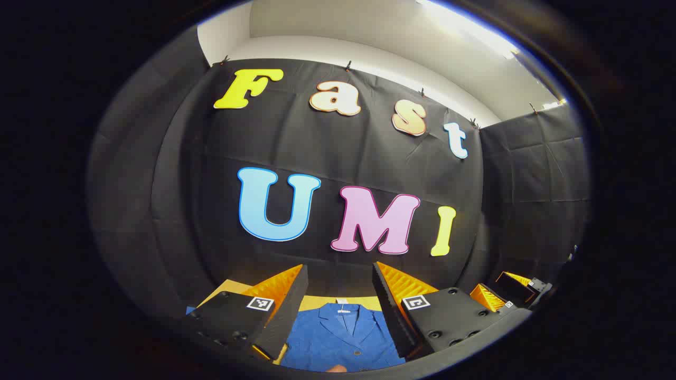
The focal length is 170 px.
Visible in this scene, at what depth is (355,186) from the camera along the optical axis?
2.186ft

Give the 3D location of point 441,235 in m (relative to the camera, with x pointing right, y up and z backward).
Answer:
(0.506, -0.226, -0.685)

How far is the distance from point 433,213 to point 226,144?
3.319 feet

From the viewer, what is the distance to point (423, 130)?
0.71m

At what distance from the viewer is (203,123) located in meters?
0.59

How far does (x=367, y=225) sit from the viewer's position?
2.180 ft

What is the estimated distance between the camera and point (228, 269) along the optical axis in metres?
0.61

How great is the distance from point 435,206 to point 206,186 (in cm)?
106.8

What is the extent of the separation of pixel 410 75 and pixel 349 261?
1.40m

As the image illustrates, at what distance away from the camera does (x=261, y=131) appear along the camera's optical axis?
24.74 inches

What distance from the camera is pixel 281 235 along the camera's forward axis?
630 mm

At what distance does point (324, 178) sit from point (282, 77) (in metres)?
0.66

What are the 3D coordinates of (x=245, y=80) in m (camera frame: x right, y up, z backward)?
(-0.501, 0.704, -0.606)

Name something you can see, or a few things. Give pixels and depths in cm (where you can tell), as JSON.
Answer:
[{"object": "yellow table", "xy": [317, 302], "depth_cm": 59.9}, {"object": "black cloth wall", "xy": [348, 158], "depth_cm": 66.8}, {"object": "blue collared garment", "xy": [338, 337]}]

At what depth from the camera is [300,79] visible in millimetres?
651
